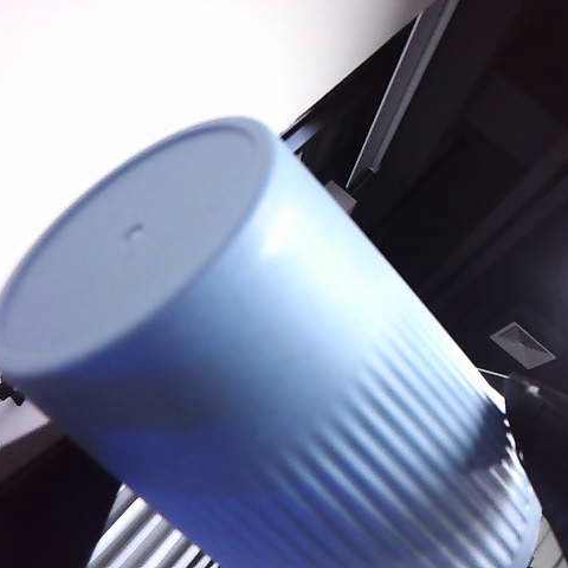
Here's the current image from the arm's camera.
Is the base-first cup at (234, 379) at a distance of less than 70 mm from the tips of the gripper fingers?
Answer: Yes
